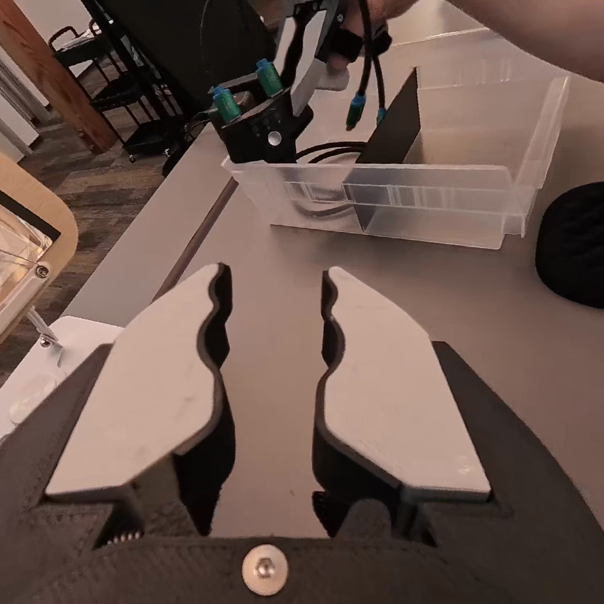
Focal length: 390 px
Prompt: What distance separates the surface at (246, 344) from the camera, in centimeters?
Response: 39.8

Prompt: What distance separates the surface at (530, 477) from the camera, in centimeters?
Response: 6.8

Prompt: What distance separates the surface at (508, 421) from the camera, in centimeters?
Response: 7.8

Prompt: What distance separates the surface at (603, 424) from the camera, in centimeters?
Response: 26.4

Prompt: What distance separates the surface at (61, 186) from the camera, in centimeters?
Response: 275.5

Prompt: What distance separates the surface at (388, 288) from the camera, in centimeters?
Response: 38.2

